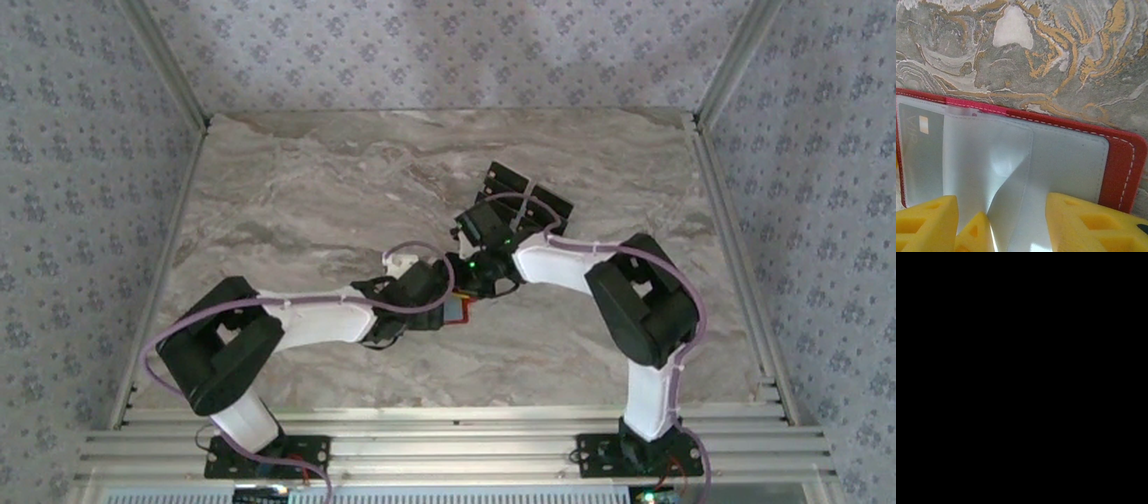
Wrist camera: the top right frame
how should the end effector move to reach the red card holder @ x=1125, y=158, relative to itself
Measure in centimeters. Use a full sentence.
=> Measured from the fingertips in the gripper frame, the red card holder @ x=1125, y=158 lies 4.6 cm right, 2.9 cm up and 0.6 cm back.
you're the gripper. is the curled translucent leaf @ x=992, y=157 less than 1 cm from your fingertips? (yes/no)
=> No.
